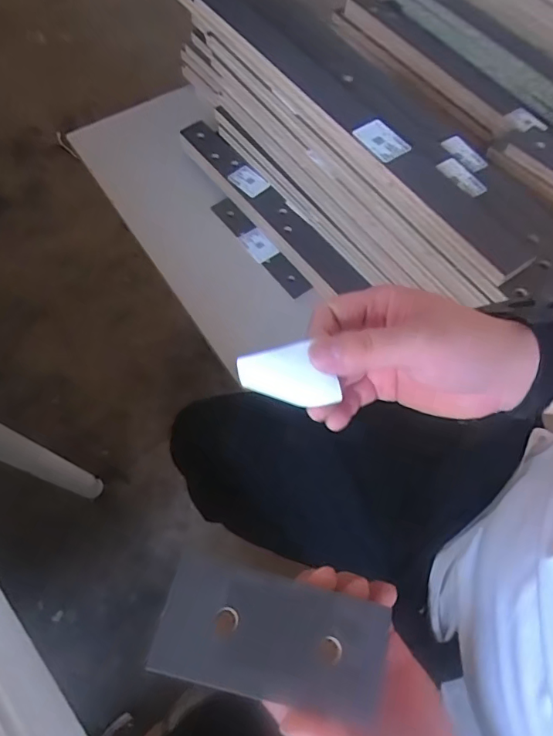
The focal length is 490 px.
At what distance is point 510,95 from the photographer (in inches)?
37.05

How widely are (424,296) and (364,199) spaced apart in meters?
0.362

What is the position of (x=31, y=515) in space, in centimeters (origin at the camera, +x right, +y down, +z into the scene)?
(-51.3, 31.0, 103.2)

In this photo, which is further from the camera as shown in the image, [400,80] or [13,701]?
[400,80]

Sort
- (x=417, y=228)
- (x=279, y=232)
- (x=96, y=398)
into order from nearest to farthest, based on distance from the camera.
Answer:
(x=417, y=228) → (x=279, y=232) → (x=96, y=398)

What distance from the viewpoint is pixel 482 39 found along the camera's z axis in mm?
1022

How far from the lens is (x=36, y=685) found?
1.152 ft

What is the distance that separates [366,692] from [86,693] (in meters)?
1.049

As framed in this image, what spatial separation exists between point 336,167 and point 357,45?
29.01 inches

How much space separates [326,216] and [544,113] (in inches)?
20.05

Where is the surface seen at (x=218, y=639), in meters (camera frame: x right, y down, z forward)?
(-0.030, 0.140, 0.254)

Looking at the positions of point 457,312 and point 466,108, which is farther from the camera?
point 466,108

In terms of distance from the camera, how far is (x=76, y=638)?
3.524 ft

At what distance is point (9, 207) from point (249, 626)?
1883 millimetres

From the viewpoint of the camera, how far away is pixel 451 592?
40.2 centimetres

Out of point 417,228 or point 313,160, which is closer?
point 417,228

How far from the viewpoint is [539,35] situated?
109.6 centimetres

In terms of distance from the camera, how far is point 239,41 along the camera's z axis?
27.51 inches

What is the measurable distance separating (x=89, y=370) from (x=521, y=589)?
1.292 meters

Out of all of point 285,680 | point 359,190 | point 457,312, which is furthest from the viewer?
point 359,190

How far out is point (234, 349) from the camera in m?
0.739

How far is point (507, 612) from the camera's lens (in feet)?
1.043

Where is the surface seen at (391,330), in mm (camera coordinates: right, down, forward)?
(67, -22, 287)
